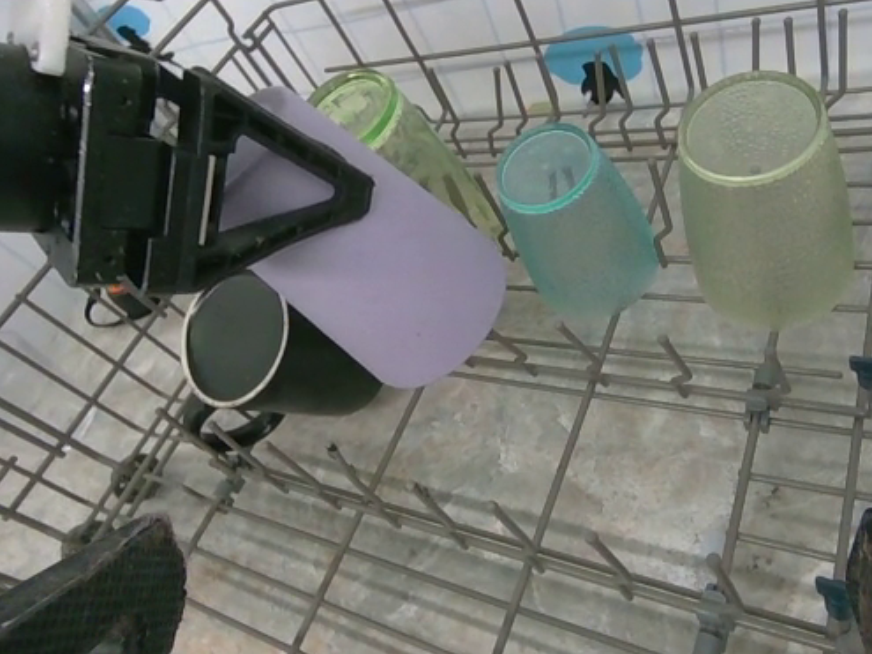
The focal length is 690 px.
The estimated depth of the lavender cup at (x=384, y=277) from the camera is 28 cm.
The distance from the camera to the black cup at (x=256, y=355) is 37 cm.
With respect to the gripper tips, the lateral displacement of the black cup at (x=256, y=355) is 14 cm left.
To line up with the lavender cup at (x=384, y=277), the gripper must shift left.
